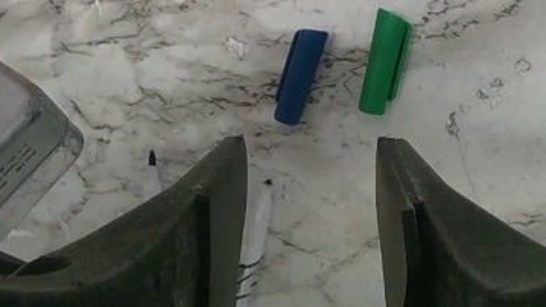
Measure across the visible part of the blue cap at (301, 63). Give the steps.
Real size ≈ 4.1 cm
Edges: (283, 124), (312, 30)
Apparent size = √((312 - 283)² + (124 - 30)²) = 98 px
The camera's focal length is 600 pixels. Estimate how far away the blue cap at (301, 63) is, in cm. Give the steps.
Distance = focal length · real size / apparent size = 600 · 4.1 / 98 = 25.1 cm
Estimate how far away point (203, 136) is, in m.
0.271
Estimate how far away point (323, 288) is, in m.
0.259
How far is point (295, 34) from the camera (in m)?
0.250
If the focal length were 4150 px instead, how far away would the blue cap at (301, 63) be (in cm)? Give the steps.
Distance = focal length · real size / apparent size = 4150 · 4.1 / 98 = 173.6 cm
